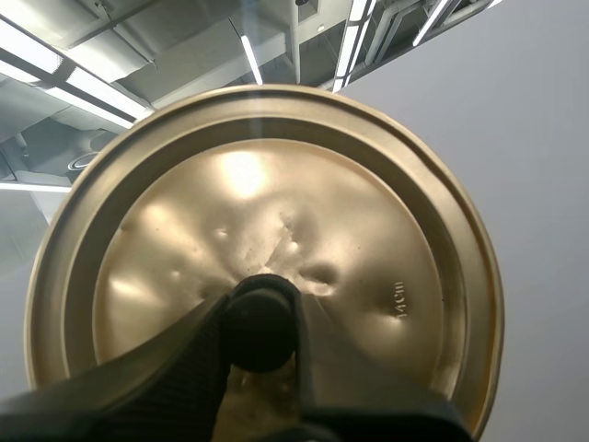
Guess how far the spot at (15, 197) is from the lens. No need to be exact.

156 centimetres

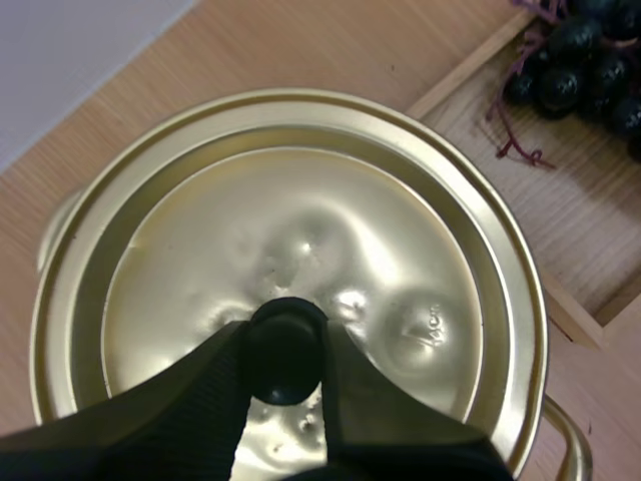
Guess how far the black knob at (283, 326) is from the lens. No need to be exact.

12 centimetres

